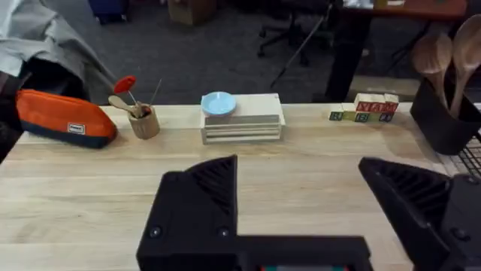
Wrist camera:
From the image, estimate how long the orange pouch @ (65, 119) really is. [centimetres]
24.3 centimetres.
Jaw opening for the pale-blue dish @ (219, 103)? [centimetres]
7.9 centimetres.
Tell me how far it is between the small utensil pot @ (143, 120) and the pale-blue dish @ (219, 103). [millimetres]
171 millimetres.
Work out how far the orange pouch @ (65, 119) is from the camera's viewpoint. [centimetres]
59.5 centimetres.
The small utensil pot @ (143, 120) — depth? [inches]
23.7 inches.
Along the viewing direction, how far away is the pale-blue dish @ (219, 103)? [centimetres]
62.4 centimetres.
